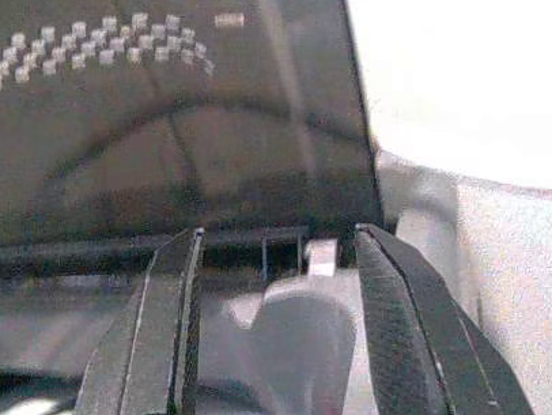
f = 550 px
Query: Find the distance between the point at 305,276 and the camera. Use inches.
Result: About 11.5 in.
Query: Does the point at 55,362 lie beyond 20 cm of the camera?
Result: Yes.
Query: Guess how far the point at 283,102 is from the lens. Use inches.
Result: I'd say 11.6 in.
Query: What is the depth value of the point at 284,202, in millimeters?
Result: Approximately 314 mm.
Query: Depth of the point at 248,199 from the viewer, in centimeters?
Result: 32.4 cm.
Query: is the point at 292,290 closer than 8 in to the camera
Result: No.
